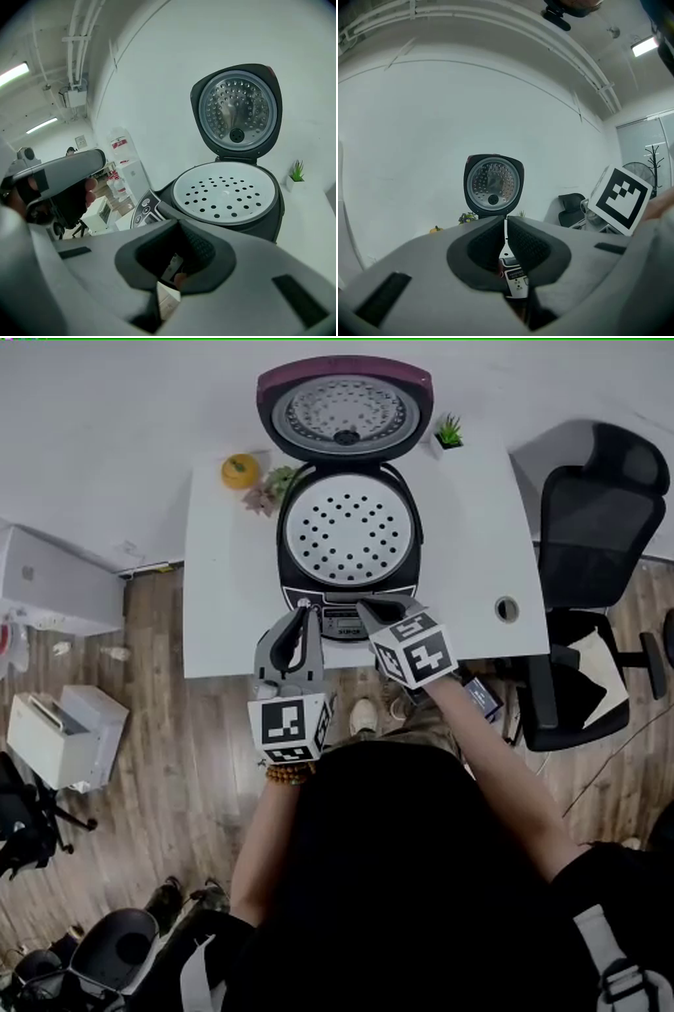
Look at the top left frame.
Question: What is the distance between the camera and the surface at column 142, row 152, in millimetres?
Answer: Along the camera's viewing axis, the surface at column 142, row 152 is 1236 millimetres out.

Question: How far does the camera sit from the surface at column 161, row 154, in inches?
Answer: Looking through the camera, the surface at column 161, row 154 is about 37.8 inches away.

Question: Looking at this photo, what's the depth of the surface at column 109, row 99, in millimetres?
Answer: Seen from the camera, the surface at column 109, row 99 lies at a depth of 1370 millimetres.

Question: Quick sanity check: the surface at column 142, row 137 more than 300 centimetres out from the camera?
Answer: No

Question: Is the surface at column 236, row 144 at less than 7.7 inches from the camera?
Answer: No

